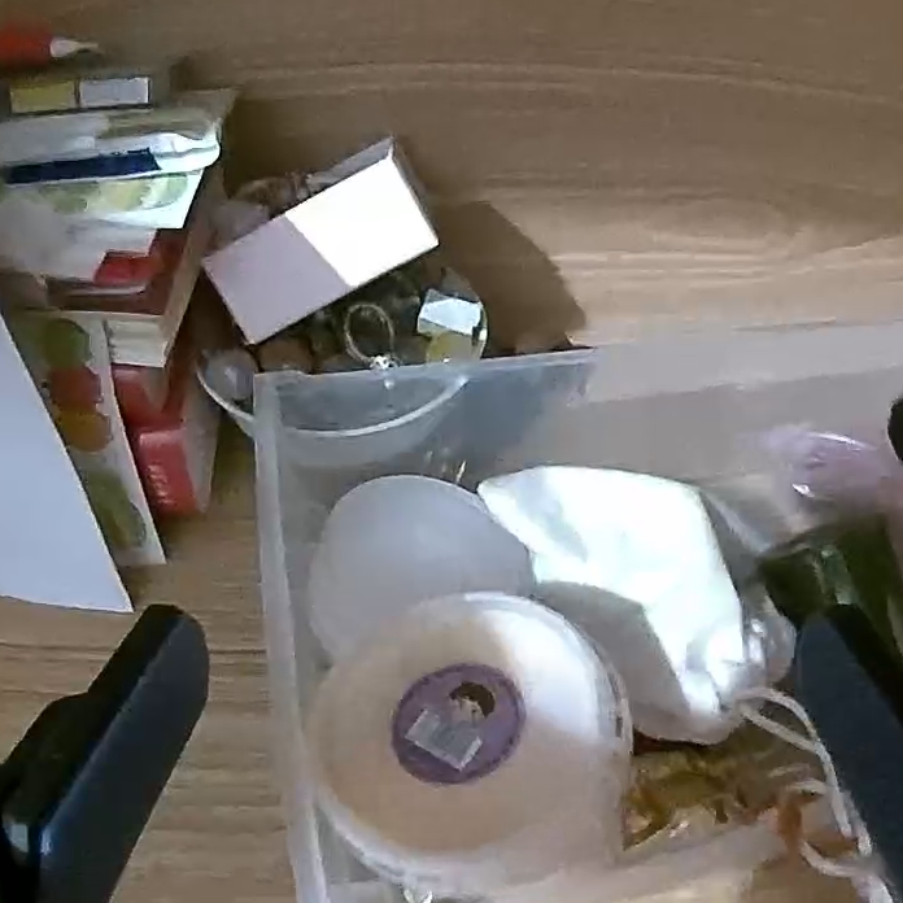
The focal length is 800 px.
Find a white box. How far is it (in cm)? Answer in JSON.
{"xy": [323, 240], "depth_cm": 24.4}
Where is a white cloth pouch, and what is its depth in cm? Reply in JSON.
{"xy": [622, 568], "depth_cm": 20.4}
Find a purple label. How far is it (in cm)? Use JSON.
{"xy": [457, 745], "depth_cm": 15.1}
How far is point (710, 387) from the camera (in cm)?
27.8
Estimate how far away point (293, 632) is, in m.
0.17
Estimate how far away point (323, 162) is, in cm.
29.9
